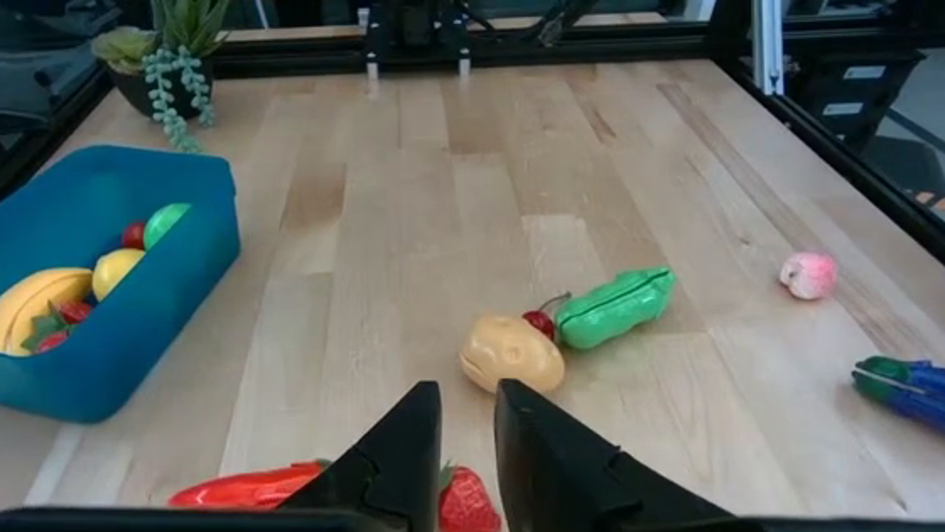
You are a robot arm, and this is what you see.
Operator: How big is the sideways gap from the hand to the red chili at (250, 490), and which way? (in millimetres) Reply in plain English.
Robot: The left/right gap between the gripper fingers and the red chili at (250, 490) measures 83 mm to the left.
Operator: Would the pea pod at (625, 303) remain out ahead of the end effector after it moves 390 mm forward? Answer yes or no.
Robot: No.
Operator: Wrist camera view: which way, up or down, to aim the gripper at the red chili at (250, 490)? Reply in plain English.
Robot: In this camera frame, the fingers aim at the red chili at (250, 490) once they move down.
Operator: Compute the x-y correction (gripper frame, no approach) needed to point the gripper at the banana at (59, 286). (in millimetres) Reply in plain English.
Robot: The in-plane displacement from the gripper axis to the banana at (59, 286) amounts to 235 mm to the left and 47 mm down.
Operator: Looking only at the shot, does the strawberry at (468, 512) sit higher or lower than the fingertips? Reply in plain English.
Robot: The strawberry at (468, 512) is lower in the shot.
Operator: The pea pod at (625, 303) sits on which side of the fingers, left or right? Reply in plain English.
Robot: Horizontally, the pea pod at (625, 303) is offset from the gripper to the right.
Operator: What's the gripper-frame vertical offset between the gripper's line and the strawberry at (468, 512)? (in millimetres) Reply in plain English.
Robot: In the end effector frame, the vertical misalignment between the approach axis and the strawberry at (468, 512) is 105 mm down.
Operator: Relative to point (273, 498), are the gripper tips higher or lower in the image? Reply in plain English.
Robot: In the image, the gripper tips appear higher than point (273, 498).
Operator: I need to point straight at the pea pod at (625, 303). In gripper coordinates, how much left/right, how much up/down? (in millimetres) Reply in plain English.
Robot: The sideways and vertical offset from the gripper's axis to the pea pod at (625, 303) is 108 mm to the right and 49 mm down.
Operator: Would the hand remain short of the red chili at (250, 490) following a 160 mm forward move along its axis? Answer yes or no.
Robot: No.
